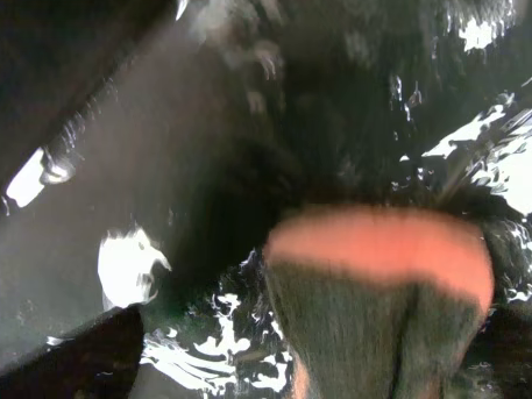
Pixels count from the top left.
What distance is the sponge at (376, 254) from the robot's fingertips in cm? 3.0
How far to go forward till I'm level with the black tray at (84, 130) in cm? 1.6
Give the horizontal offset in the image from the fingertips to the black tray at (84, 130). I need it in cm. Use signs: + is right. -5.5
Looking at the wrist feed, should the fingers be moved up or down to point at the black tray at (84, 130)? up
